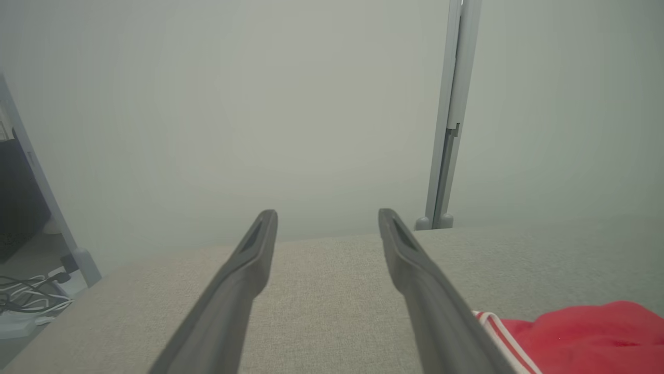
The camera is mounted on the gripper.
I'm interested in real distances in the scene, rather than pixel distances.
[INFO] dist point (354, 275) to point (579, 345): 22 cm.
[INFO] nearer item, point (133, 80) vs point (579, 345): Point (579, 345).
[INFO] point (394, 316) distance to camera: 27 cm.
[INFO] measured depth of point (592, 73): 64 cm.
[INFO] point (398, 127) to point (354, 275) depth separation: 31 cm.
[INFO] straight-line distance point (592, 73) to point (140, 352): 108 cm.
